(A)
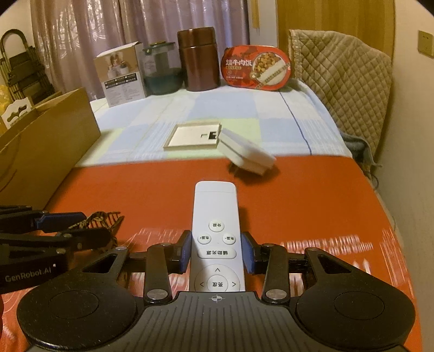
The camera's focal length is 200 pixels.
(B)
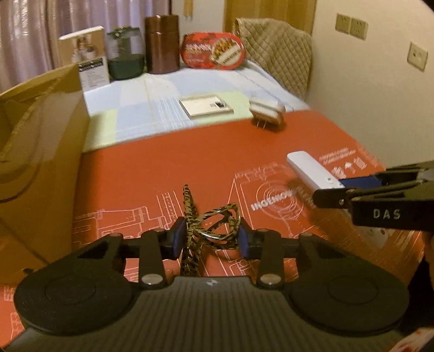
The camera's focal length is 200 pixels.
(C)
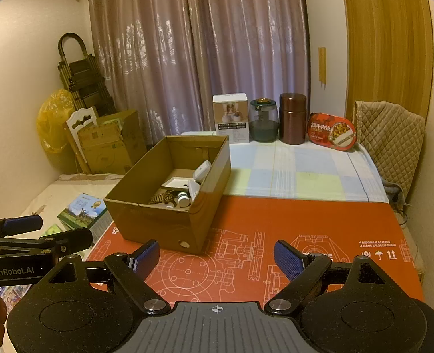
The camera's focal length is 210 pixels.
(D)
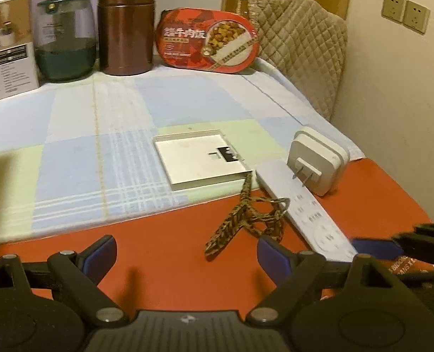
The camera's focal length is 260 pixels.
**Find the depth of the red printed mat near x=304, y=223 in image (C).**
Roughly 47.6 cm.

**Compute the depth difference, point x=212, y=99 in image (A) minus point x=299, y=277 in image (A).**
Roughly 33.1 cm.

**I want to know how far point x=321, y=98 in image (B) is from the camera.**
Somewhere near 86.7 cm.

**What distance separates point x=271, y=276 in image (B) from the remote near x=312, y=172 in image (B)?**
roughly 16.4 cm

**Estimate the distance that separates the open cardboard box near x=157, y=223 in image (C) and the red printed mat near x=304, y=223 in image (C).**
~33.4 cm

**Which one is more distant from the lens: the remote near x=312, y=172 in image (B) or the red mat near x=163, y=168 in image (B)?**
Probably the red mat.

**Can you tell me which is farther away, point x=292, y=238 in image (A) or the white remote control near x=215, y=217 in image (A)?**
Point x=292, y=238 in image (A), by depth.

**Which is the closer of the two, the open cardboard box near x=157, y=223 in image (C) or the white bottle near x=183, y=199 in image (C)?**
That's the open cardboard box.

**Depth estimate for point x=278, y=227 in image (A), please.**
About 20.2 cm.

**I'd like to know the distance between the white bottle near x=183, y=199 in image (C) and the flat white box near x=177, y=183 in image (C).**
Looks like 11.0 cm.

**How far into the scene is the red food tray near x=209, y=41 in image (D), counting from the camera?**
Roughly 47.7 cm from the viewpoint.

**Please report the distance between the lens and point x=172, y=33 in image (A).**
Depth: 110.4 cm.

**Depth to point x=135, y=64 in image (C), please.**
Roughly 163.1 cm.

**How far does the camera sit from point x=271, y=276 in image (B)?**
6.1 cm, roughly.

